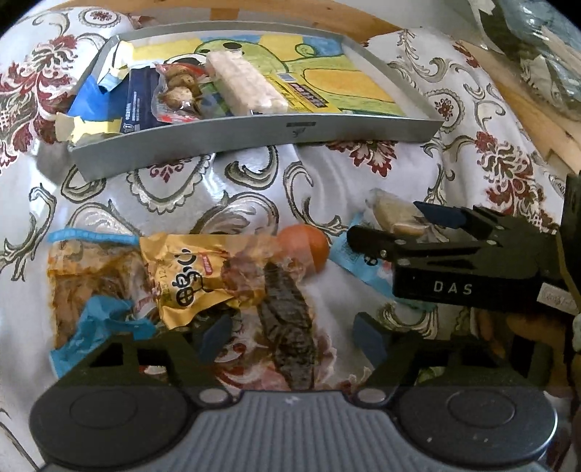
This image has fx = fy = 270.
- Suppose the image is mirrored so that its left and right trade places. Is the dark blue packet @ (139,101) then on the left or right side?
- Right
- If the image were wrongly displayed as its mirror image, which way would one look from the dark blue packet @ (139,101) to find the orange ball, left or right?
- Left
